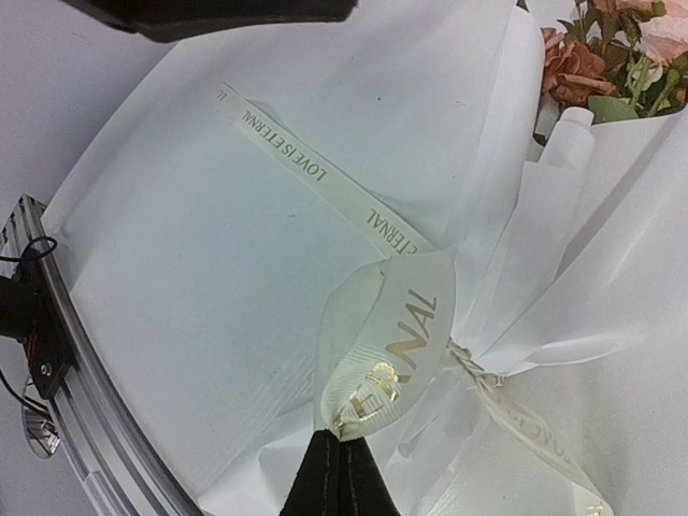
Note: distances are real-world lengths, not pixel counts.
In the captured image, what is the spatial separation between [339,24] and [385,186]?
0.206 m

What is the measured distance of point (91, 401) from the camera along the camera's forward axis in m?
0.266

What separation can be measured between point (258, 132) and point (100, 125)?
300mm

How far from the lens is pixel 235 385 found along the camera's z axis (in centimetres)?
23.9

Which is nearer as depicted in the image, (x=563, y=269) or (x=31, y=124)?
(x=563, y=269)

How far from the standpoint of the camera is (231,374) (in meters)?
0.242

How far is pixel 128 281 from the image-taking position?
303 millimetres

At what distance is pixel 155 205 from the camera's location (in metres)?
0.321

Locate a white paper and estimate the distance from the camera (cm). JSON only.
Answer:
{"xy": [559, 269], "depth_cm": 13.5}

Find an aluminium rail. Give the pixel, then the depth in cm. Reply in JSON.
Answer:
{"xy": [65, 430], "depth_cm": 26.4}

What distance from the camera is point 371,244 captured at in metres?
0.240

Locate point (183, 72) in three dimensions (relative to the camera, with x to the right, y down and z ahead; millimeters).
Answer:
(-187, -227, 388)

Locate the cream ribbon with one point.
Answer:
(399, 333)

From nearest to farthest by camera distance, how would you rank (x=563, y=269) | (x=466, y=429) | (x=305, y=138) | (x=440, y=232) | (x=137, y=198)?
1. (x=563, y=269)
2. (x=466, y=429)
3. (x=440, y=232)
4. (x=305, y=138)
5. (x=137, y=198)

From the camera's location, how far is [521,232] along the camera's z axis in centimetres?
12.7

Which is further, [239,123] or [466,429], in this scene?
[239,123]

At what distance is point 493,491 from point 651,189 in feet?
0.572

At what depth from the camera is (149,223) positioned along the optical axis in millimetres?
316

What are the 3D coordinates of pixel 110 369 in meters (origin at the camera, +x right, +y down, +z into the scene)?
(-0.203, 0.099, 0.280)

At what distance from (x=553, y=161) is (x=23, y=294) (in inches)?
17.97
